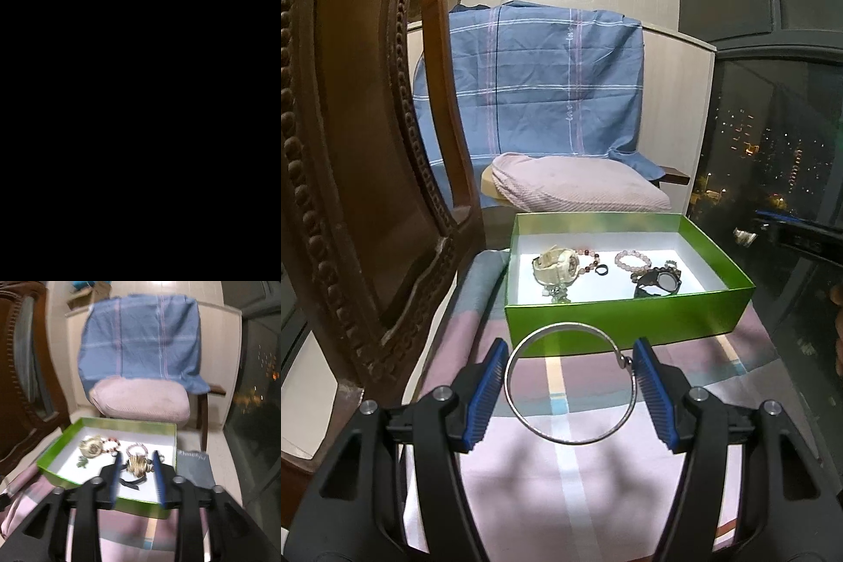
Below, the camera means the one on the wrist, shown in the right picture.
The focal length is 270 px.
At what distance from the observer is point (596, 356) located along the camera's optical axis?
268 millimetres

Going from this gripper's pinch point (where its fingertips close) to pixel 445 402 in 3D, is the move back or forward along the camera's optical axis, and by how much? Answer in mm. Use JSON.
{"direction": "back", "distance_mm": 62}

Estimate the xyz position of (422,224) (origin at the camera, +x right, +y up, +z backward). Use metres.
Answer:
(-0.129, 0.052, -0.219)

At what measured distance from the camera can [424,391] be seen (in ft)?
0.59

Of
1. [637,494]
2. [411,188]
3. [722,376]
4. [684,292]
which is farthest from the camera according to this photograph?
[684,292]

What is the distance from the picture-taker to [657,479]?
16.0 centimetres

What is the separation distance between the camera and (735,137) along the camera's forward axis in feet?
2.73

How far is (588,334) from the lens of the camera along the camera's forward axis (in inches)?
9.91

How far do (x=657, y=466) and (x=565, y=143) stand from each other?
1053mm

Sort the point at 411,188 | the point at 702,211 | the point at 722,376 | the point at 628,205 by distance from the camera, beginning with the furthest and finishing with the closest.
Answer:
the point at 702,211 → the point at 628,205 → the point at 722,376 → the point at 411,188

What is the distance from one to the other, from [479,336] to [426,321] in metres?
0.08

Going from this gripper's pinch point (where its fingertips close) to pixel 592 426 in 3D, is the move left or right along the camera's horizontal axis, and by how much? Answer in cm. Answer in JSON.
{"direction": "right", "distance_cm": 2.3}

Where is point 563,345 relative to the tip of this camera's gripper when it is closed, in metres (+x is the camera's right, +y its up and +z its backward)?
(-0.001, -0.031, -0.125)

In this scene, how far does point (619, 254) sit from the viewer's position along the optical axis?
41.6cm

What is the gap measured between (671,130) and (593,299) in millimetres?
1049

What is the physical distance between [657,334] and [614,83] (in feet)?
3.34

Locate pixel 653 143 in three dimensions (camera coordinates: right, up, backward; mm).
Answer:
(410, 610, -1023)

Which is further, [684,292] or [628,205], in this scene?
[628,205]

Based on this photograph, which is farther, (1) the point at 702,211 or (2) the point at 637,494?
(1) the point at 702,211

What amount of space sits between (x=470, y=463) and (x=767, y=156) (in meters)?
1.15

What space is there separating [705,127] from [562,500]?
54.50 inches

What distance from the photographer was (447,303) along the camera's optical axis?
253 mm

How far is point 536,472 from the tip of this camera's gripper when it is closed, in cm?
12.7

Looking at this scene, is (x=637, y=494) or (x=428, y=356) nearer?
(x=637, y=494)

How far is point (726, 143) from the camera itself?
90.0cm

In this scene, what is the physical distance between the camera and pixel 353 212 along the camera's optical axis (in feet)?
0.41

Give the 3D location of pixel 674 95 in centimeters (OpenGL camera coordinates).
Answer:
(48.9, 81.5, -88.0)
